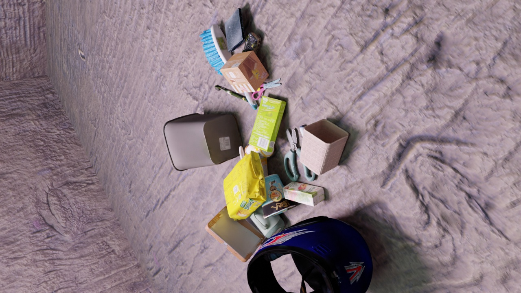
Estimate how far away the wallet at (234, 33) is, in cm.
113.8
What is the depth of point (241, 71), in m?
1.073
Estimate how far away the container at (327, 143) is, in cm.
97.7
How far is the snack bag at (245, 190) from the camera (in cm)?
120.0
